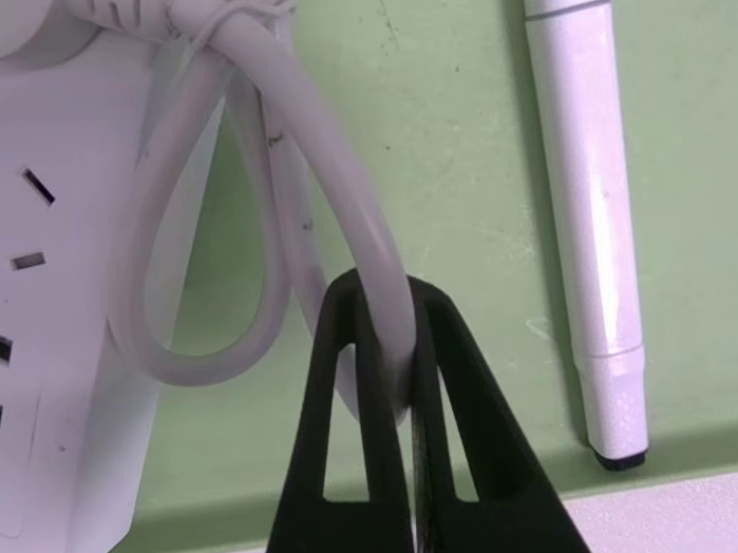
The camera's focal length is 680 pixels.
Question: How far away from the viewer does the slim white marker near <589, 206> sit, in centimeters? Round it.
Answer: Around 16 cm

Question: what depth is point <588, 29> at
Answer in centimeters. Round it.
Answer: Around 15 cm

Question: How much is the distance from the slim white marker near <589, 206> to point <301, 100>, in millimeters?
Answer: Around 70 mm

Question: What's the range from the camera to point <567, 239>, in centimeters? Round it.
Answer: Around 16 cm

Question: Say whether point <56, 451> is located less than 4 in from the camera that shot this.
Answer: No

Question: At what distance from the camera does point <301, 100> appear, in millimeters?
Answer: Around 135 mm

